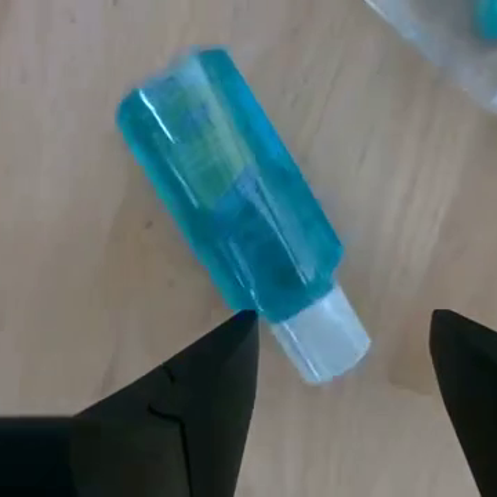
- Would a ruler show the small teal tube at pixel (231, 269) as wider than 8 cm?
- no
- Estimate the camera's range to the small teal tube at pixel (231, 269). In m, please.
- 0.120 m
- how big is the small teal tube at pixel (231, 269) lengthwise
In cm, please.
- 9.6 cm
